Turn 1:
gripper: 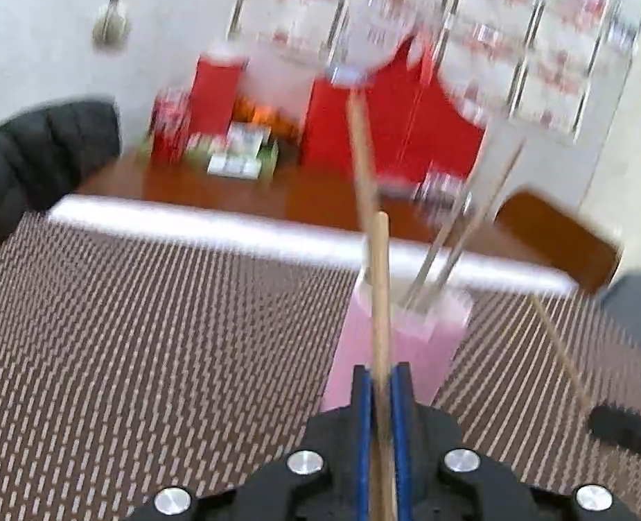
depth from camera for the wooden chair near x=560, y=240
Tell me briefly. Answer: 901 mm.
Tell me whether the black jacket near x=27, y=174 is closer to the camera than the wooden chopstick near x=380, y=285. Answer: no
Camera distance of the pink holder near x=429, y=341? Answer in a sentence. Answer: Its depth is about 246 mm.
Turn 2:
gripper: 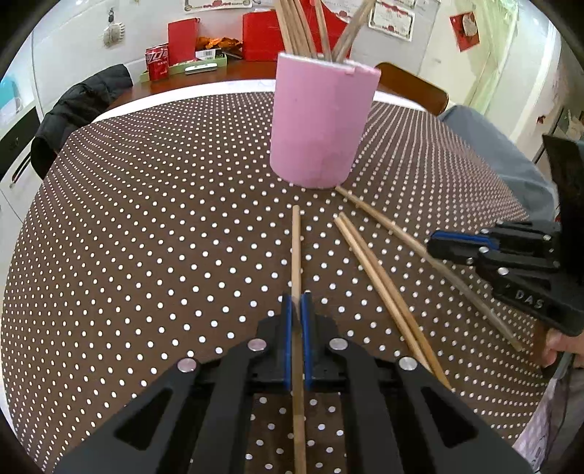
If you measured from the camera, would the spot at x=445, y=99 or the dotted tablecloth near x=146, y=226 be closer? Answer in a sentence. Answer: Pretty sure it's the dotted tablecloth near x=146, y=226.
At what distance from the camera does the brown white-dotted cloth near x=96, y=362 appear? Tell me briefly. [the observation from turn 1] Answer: Estimated at 296 mm.
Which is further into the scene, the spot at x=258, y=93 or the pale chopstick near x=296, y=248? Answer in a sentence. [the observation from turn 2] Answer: The spot at x=258, y=93 is farther.
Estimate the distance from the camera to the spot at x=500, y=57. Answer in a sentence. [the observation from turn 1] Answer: It's roughly 1052 mm from the lens.
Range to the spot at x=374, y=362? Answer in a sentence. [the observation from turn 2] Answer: It's 69 mm away.
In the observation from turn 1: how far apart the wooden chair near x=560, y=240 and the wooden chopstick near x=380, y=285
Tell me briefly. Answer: Roughly 941 mm.
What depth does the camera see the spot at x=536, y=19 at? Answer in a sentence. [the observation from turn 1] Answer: That's 998 mm.
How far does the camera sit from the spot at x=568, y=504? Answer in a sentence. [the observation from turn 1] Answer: It's roughly 61 mm from the lens.
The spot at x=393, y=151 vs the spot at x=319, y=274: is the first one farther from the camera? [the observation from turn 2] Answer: yes
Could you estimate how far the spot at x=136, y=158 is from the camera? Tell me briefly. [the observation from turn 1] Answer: 754 mm or so.
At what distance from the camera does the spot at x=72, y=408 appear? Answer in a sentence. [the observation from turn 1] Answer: I'd estimate 250 mm.
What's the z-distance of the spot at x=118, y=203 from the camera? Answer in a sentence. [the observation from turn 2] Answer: It's 156 mm away.
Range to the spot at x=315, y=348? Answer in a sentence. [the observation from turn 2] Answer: I'd say 81 mm.
